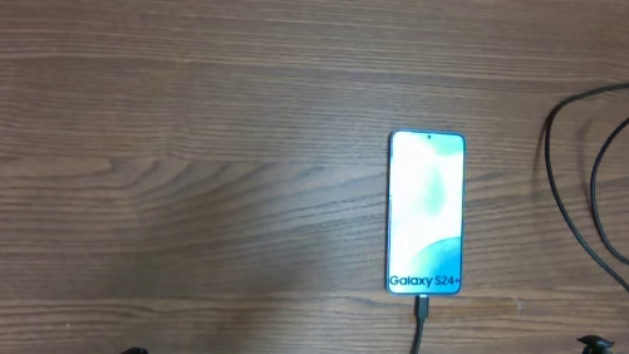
Looking at this picture, how long is the phone located at [427, 152]? -> 0.155m
What's the depth to the phone located at [427, 152]? -> 0.394m
What width must the gripper clear to close on the phone located at [427, 152]? -> 0.074m
